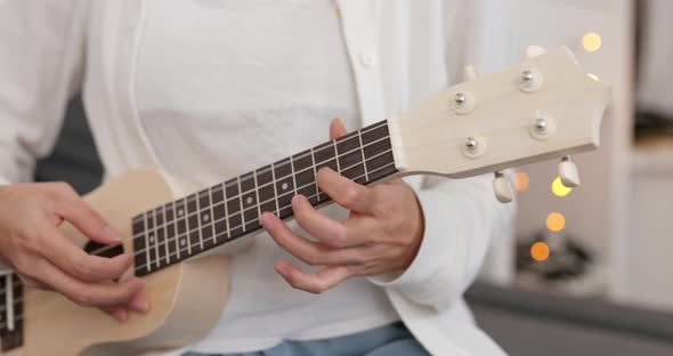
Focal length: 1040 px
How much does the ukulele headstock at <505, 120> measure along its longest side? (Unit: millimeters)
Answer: 150 millimeters.
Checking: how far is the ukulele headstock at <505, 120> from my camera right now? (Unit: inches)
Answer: 27.8 inches.
